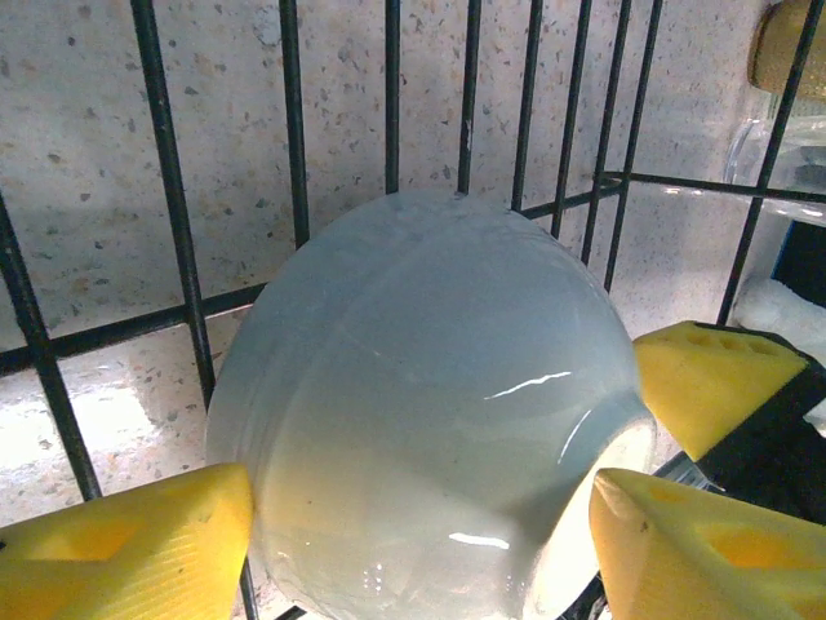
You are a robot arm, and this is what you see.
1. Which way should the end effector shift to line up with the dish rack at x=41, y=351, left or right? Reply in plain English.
To reach the dish rack, the hand has to go left.
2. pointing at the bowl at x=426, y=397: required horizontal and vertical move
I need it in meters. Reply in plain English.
Aligning the claw with the bowl at x=426, y=397 in the gripper's frame takes 0.001 m right and 0.023 m up.
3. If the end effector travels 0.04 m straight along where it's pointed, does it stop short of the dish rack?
No
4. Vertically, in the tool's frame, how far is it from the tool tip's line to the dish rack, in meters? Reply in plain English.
Aligning the fingers with the dish rack, as seen in the wrist camera, takes a vertical move of 0.018 m up.
